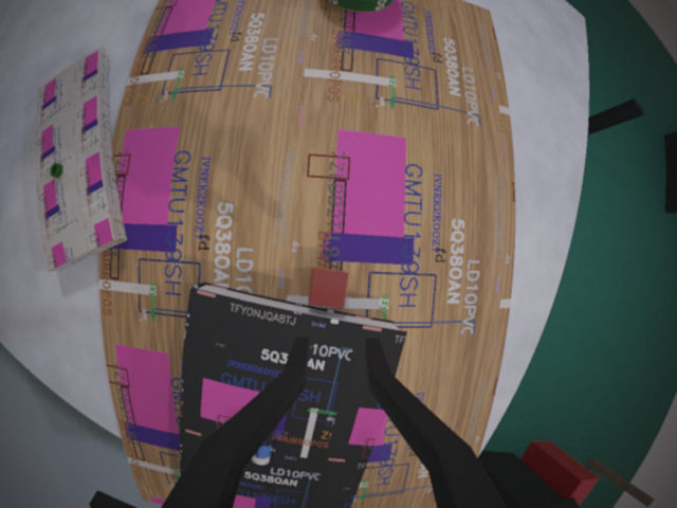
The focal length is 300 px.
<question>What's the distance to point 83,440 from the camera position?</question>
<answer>Roughly 0.363 m</answer>
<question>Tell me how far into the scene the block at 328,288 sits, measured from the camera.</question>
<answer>Roughly 0.215 m</answer>
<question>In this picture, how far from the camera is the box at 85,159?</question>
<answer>Roughly 0.192 m</answer>
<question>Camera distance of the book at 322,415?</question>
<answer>Roughly 0.209 m</answer>
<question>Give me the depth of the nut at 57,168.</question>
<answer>Roughly 0.182 m</answer>
